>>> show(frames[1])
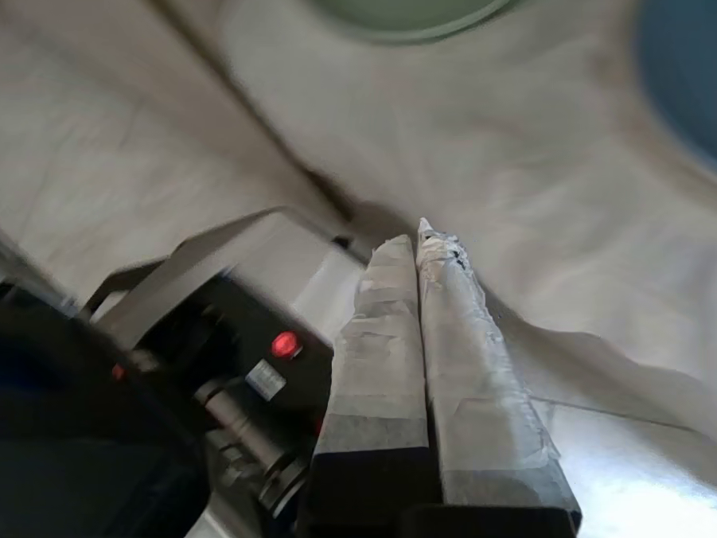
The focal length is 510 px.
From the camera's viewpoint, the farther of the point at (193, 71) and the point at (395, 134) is the point at (193, 71).
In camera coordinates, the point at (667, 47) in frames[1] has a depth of 27.0 centimeters.
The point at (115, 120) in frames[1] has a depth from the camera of 109.2 centimeters.
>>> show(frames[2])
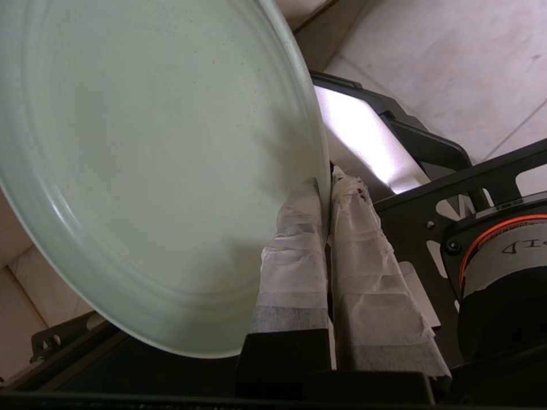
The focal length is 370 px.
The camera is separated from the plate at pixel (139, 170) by 20.2 centimeters.
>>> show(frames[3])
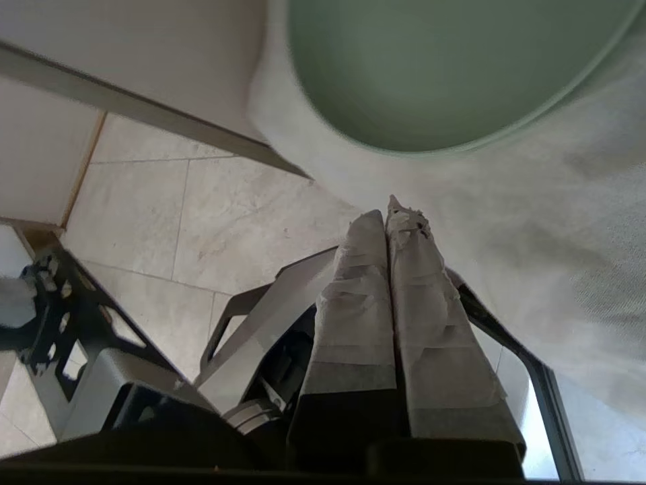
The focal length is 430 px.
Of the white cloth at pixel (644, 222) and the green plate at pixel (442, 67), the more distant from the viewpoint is the green plate.
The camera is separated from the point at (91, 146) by 153.5 centimeters.
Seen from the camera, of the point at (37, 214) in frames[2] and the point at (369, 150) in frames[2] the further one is the point at (369, 150) in frames[2].
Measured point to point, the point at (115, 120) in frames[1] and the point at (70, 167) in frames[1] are 13.9 centimeters apart.
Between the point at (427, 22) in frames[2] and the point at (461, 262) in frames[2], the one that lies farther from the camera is the point at (427, 22) in frames[2].
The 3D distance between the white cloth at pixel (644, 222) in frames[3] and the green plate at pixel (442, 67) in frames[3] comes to 12.2 centimeters.
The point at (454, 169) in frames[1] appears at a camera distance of 32.3 centimeters.
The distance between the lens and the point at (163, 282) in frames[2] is 21.3 centimeters.
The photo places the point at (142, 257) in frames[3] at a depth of 131.1 centimeters.
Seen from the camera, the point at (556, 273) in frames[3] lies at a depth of 18.5 centimeters.
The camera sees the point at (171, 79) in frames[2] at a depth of 16.7 centimeters.
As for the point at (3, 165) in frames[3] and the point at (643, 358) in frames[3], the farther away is the point at (3, 165) in frames[3].
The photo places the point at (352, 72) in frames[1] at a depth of 34.5 centimeters.
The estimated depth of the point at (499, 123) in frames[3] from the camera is 19.4 centimeters.
